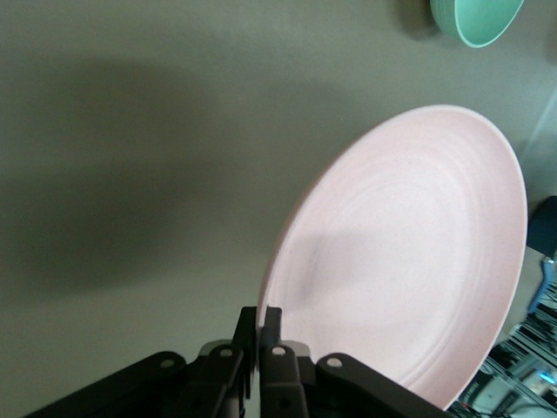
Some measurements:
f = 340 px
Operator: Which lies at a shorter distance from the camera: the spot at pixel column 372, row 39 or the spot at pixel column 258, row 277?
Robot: The spot at pixel column 372, row 39
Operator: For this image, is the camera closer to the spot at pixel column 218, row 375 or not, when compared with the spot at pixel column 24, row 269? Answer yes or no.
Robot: Yes
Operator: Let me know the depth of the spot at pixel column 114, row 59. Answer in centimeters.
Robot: Approximately 25.4 cm
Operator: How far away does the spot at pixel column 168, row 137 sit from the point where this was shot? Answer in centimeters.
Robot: Approximately 30.1 cm
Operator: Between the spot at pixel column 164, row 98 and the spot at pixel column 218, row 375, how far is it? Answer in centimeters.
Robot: Approximately 24.7 cm
